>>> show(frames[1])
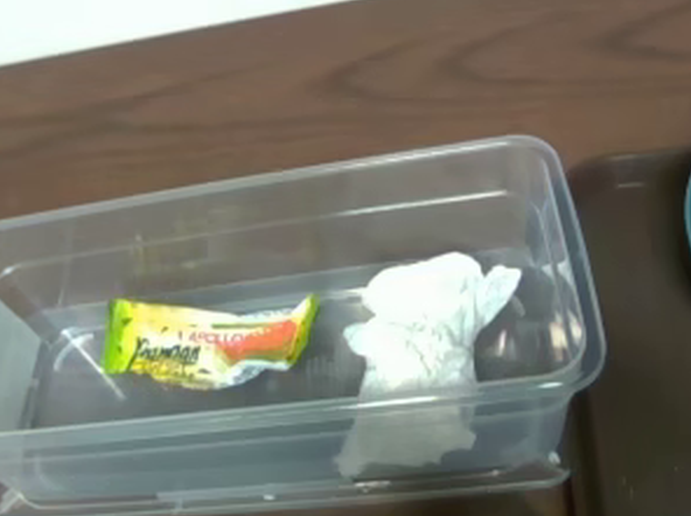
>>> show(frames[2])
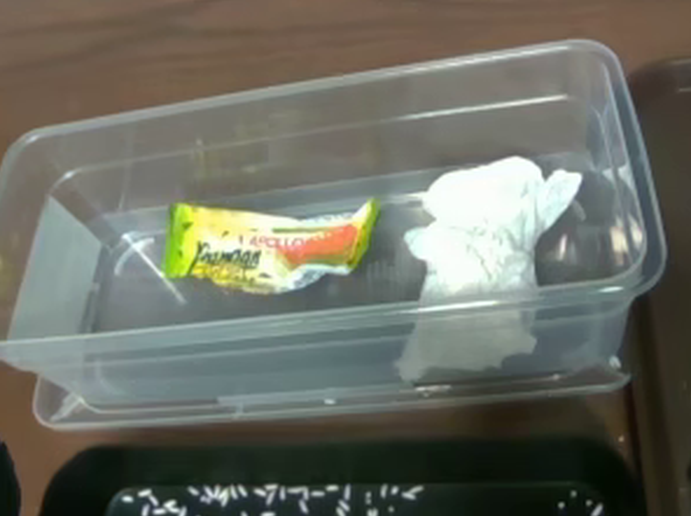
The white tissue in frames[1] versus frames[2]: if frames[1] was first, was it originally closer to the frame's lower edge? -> yes
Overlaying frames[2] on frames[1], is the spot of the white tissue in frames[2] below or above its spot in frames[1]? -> above
